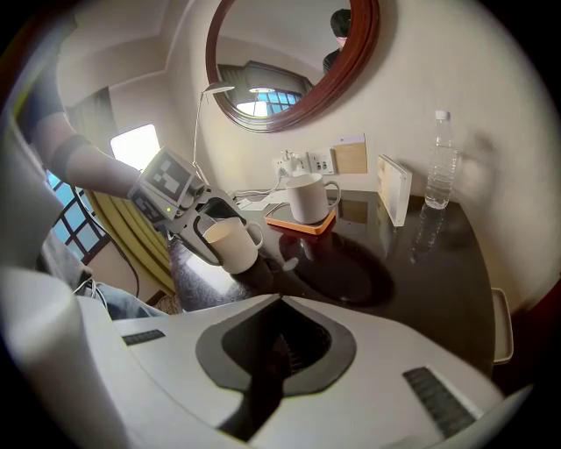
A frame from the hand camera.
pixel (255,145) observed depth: 570 millimeters
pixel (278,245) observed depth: 294 millimeters
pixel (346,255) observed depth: 215 millimeters
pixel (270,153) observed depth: 546 millimeters
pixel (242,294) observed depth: 213 millimeters
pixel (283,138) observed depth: 459 millimeters
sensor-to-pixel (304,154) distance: 448 millimeters
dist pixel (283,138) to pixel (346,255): 478 millimeters
